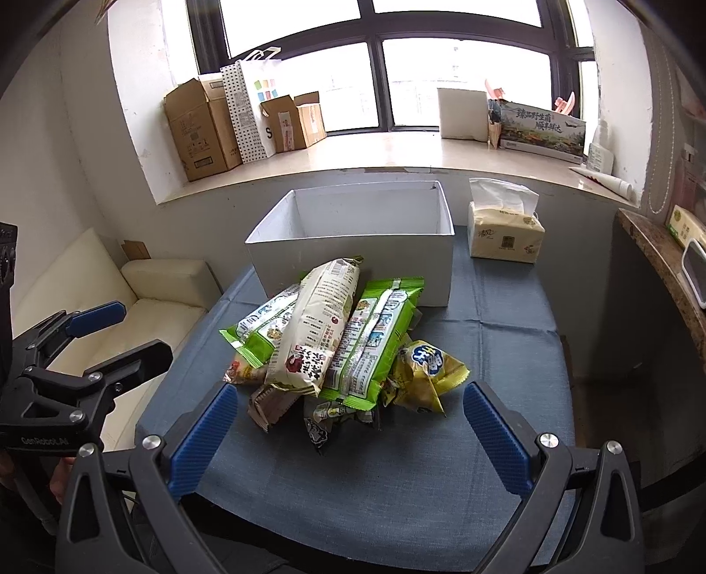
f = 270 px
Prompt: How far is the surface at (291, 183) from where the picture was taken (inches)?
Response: 23.3

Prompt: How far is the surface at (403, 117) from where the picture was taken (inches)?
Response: 34.2

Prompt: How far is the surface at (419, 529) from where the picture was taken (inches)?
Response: 7.2

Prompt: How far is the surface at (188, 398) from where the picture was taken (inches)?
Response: 12.7

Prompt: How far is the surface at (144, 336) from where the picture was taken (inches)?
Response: 32.6

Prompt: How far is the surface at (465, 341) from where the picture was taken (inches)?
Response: 13.0

